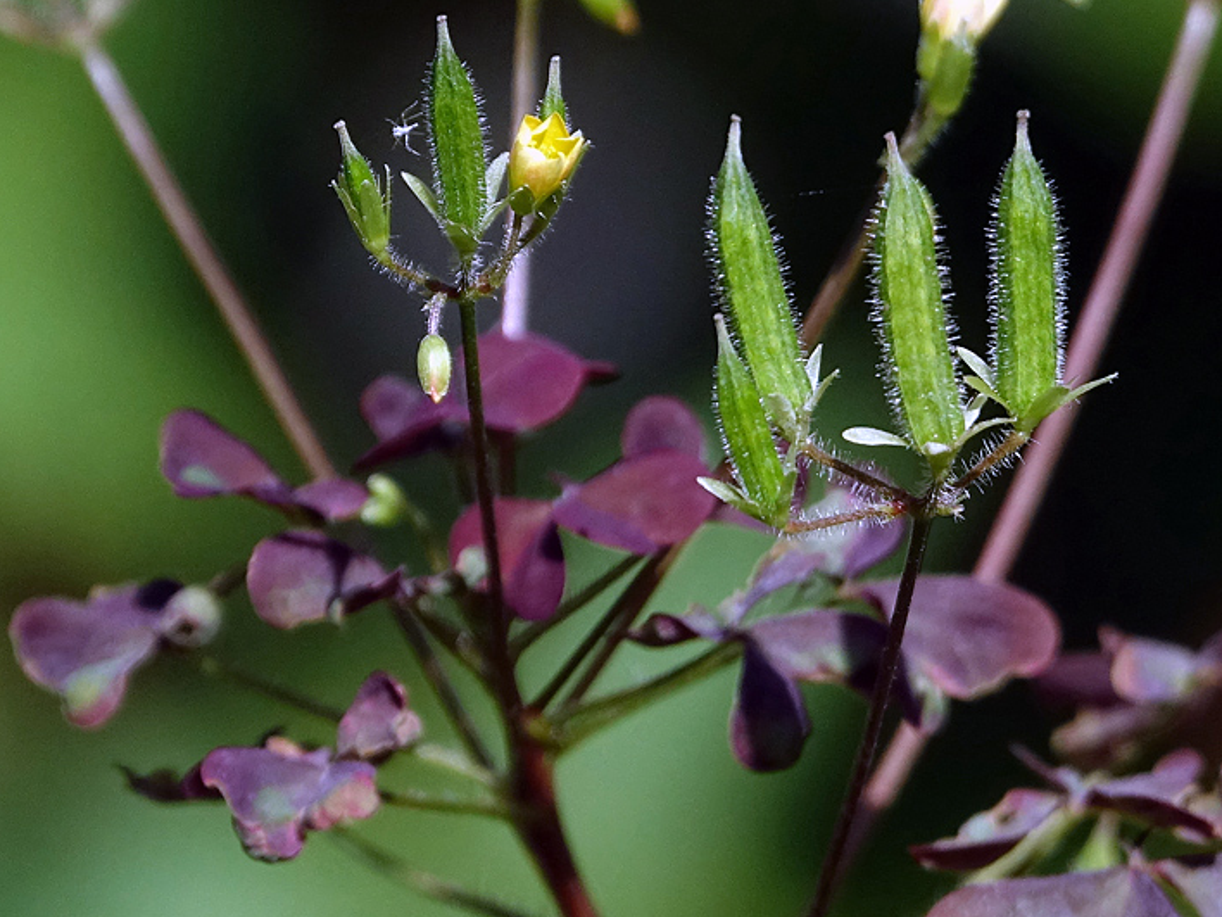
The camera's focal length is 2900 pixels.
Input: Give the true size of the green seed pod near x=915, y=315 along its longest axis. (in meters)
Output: 0.011 meters.
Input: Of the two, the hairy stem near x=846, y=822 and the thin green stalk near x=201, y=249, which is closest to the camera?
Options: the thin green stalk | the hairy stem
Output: the hairy stem
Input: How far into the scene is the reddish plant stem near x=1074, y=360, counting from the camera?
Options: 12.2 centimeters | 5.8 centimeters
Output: 12.2 centimeters
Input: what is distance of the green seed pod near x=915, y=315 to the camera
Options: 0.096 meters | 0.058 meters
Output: 0.096 meters
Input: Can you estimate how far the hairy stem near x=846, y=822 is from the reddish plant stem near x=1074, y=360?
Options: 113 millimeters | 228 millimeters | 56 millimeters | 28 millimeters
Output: 28 millimeters
